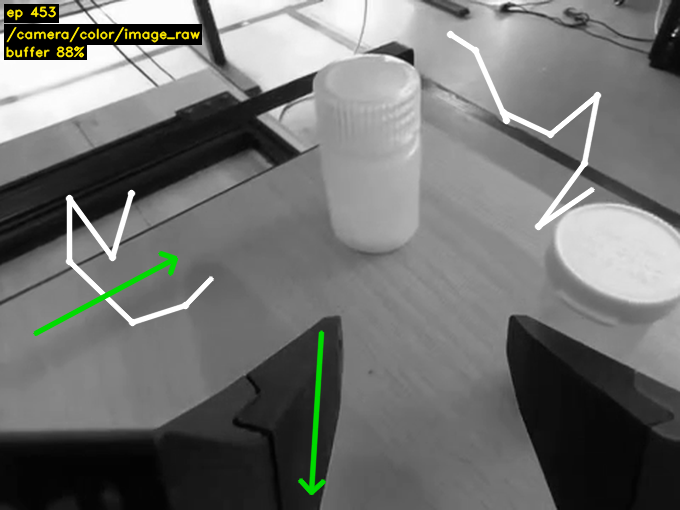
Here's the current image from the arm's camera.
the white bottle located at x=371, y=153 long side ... 66 millimetres.
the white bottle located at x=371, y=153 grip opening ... 33 millimetres.
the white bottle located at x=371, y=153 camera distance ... 142 millimetres.
